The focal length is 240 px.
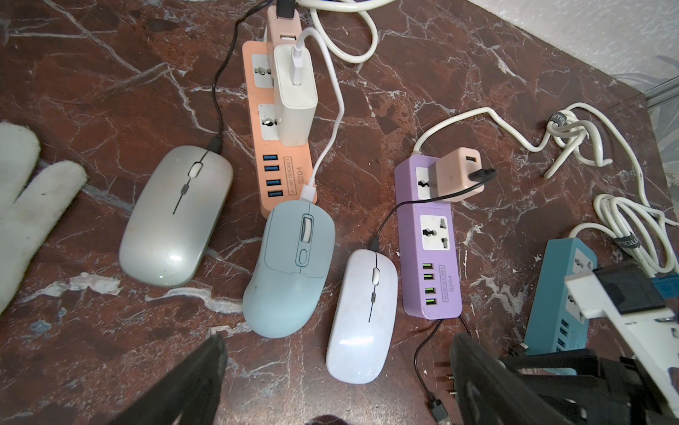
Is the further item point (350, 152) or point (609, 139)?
point (609, 139)

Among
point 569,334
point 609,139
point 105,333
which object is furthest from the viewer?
point 609,139

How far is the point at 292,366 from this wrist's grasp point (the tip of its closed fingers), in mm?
143

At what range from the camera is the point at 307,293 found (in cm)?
18.3

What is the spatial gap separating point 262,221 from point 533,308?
0.349 m

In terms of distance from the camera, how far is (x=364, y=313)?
0.696 feet

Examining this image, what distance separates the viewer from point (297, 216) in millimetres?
188

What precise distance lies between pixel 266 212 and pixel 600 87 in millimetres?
703

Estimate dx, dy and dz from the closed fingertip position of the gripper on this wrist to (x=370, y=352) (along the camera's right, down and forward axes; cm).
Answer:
(2.9, 6.6, 11.6)

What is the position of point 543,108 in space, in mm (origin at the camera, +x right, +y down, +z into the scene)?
(354, -165, 409)

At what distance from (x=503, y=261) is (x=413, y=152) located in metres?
0.180

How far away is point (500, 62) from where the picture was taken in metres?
0.397

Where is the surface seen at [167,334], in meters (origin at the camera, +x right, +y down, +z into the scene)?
(-0.134, 0.090, 0.187)

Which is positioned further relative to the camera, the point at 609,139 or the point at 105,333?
the point at 609,139

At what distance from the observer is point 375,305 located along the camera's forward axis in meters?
0.217

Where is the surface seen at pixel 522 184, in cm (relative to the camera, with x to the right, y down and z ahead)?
(27.3, -3.7, 35.2)

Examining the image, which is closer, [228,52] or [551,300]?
[228,52]

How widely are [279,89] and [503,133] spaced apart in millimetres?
356

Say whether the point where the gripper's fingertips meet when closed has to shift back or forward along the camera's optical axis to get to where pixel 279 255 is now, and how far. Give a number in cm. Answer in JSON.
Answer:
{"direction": "forward", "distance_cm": 8.1}

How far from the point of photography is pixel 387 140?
0.293 meters

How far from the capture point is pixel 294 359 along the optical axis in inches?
8.30

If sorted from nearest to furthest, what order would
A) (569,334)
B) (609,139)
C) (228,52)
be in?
(228,52)
(569,334)
(609,139)

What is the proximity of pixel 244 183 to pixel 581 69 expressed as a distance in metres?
0.673

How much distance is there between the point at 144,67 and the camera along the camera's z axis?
0.223 meters

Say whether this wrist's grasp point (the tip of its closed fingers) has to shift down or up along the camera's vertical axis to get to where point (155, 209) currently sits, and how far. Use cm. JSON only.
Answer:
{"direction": "up", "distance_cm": 5.2}

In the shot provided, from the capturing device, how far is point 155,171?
0.191 metres
